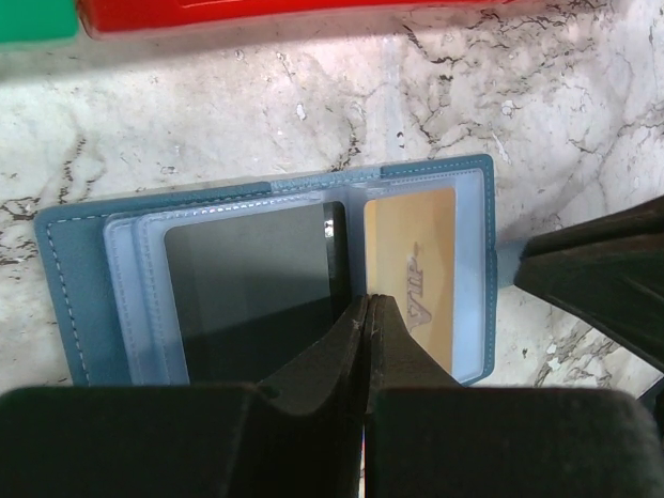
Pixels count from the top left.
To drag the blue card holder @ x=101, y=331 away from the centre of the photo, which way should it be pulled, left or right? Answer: Left.
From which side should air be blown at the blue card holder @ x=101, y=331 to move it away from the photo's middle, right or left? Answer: Right.
